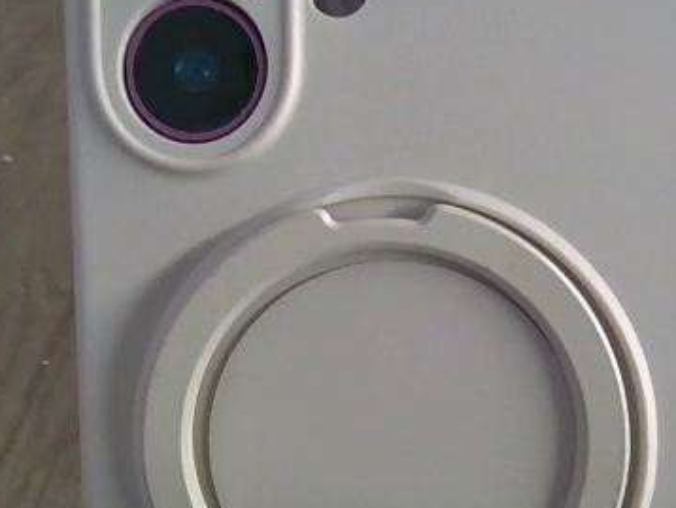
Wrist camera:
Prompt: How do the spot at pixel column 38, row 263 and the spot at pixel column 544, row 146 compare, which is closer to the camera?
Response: spot at pixel column 544, row 146

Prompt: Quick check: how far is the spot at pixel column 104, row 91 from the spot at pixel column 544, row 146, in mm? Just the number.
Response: 49

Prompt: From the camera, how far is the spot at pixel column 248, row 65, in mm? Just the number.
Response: 85

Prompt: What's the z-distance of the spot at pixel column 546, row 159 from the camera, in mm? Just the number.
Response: 81

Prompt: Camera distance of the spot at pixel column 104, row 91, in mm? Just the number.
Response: 86

